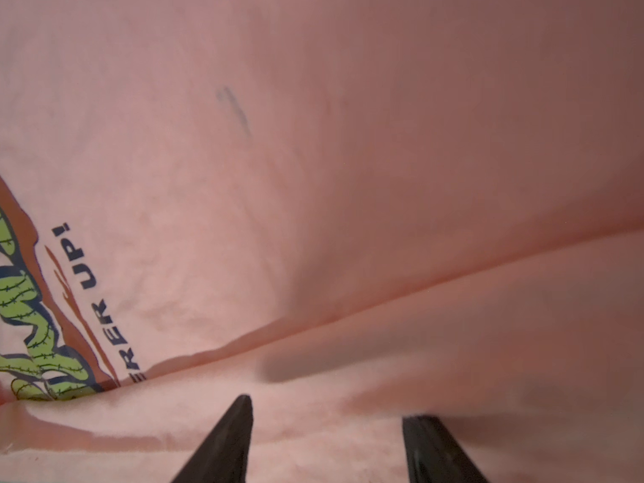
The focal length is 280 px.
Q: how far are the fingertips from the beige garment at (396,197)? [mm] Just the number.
68
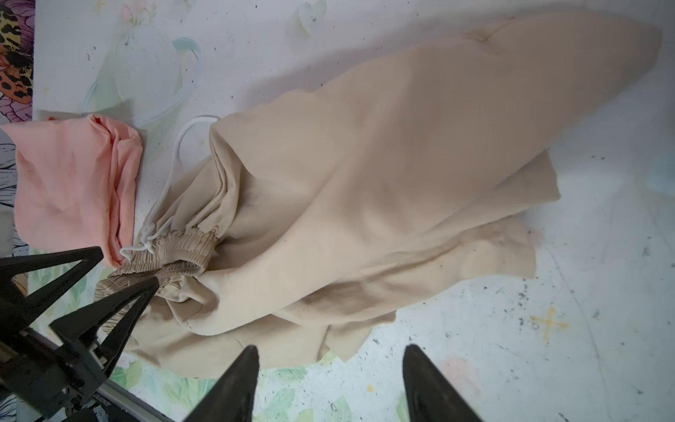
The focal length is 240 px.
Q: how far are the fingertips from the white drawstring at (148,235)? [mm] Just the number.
315
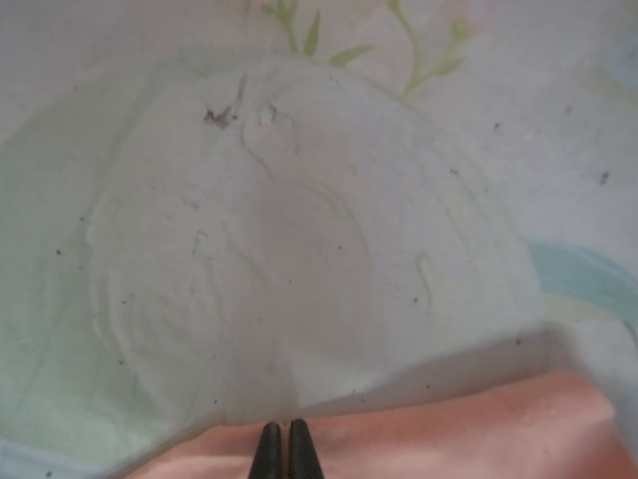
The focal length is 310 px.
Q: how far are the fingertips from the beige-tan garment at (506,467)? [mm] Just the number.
70
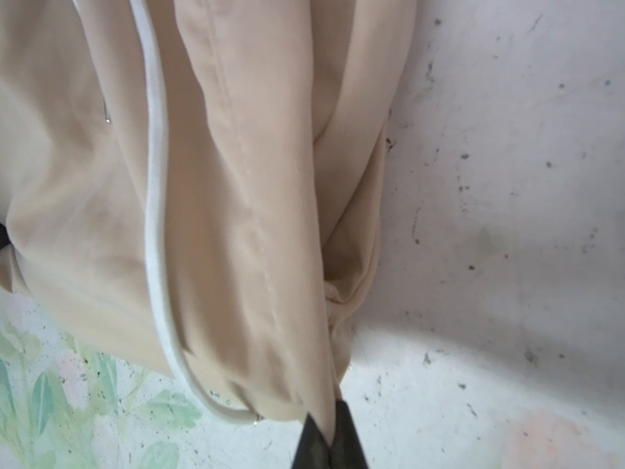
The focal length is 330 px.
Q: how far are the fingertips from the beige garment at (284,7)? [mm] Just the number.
109
